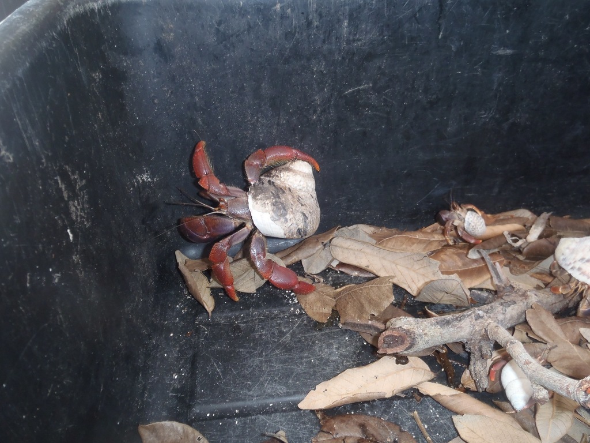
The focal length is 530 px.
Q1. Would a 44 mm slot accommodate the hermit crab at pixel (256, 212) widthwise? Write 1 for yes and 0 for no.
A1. 0

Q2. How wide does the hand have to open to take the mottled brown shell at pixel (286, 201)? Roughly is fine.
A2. 41 mm

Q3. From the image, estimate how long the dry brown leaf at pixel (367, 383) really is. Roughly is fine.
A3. 68 mm

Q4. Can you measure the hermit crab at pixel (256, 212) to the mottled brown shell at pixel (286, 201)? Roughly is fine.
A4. 17 mm

